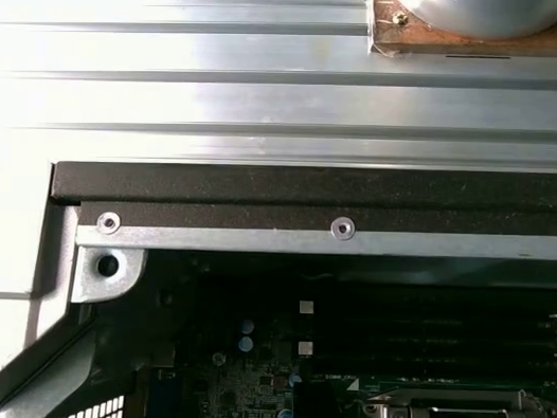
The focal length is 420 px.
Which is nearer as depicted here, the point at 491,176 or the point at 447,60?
the point at 491,176

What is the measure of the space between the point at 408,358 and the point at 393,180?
161 mm

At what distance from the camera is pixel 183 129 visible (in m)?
0.284

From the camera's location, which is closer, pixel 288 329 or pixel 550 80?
pixel 288 329

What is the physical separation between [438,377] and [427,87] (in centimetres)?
18.7

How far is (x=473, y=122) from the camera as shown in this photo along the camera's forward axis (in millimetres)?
279

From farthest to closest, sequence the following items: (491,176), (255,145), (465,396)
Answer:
(255,145) > (465,396) > (491,176)

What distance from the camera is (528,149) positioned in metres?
0.272

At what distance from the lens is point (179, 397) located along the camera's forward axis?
21.5cm

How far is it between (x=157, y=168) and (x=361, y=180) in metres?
0.044

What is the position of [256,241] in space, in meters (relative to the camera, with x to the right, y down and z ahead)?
(-0.005, 0.007, 0.088)

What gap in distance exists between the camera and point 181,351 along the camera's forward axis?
22.3cm

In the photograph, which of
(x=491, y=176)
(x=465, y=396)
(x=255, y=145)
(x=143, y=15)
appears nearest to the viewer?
(x=491, y=176)

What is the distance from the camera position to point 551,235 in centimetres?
8.6

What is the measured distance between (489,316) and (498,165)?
103 millimetres

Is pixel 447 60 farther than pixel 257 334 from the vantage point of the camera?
Yes

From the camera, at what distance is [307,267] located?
0.686ft

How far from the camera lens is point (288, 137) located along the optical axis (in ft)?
0.920

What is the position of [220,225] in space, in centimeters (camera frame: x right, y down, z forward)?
(-1.2, 0.4, 8.9)

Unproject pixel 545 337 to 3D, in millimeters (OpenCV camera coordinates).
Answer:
(143, 68, 217)

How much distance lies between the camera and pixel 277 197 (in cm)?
8.9

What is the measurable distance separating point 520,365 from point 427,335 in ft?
0.165

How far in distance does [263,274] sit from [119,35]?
0.208m
